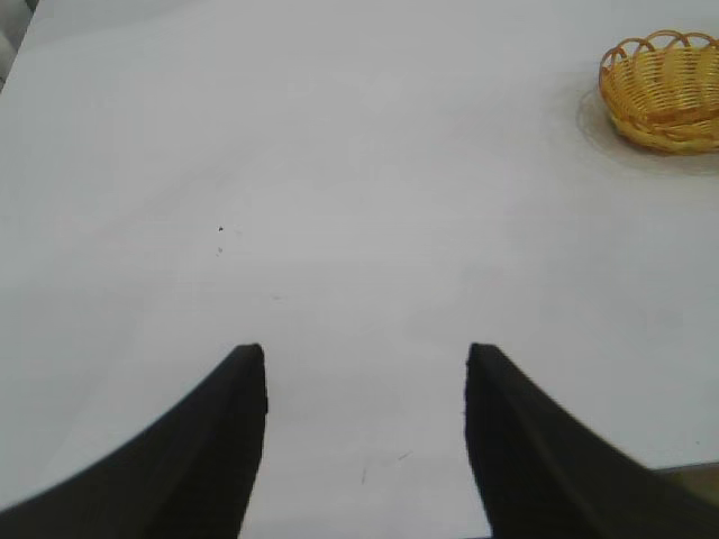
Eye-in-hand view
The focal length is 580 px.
Does pixel (358,476) lie farther from the camera than pixel (147,344)?
(1) No (2) Yes
(1)
What's the depth of pixel (318,316) in this frame?
(1) 1167 mm (2) 671 mm (3) 385 mm (4) 2032 mm
(3)
Give me the range from the camera to pixel (314,245).
(1) 423 mm (2) 229 mm
(1)
Work out how far pixel (147,344) is from pixel (376,477).
(1) 172 mm (2) 119 mm (3) 57 mm (4) 82 mm
(1)
What's the depth of pixel (258,160) in this frame?
(1) 852 mm (2) 478 mm (3) 1519 mm
(2)
How far back from the lens is pixel (376,477)?
(1) 73 mm (2) 153 mm (3) 35 mm (4) 322 mm
(4)
what is distance between pixel (358,476) and pixel (318,316)
(1) 107 mm (2) 151 mm
(1)
Where along the depth axis is pixel (382,238), counting from the camera?
(1) 194 mm (2) 920 mm (3) 423 mm
(3)
